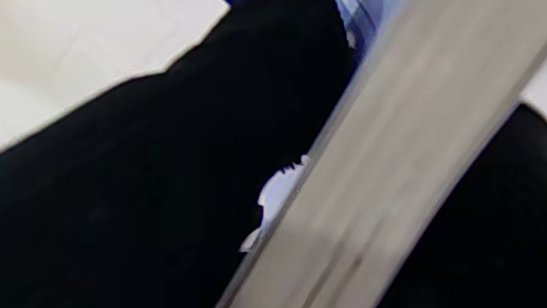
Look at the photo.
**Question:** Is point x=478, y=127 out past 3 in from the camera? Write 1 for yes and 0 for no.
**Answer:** 0

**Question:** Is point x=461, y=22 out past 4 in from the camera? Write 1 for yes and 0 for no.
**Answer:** 0

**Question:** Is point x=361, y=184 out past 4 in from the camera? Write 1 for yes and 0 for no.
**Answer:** 0

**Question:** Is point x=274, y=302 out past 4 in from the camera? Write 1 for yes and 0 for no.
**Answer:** 0

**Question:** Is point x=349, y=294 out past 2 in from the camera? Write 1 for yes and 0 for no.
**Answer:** 1

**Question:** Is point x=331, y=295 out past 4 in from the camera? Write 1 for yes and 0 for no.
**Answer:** 0

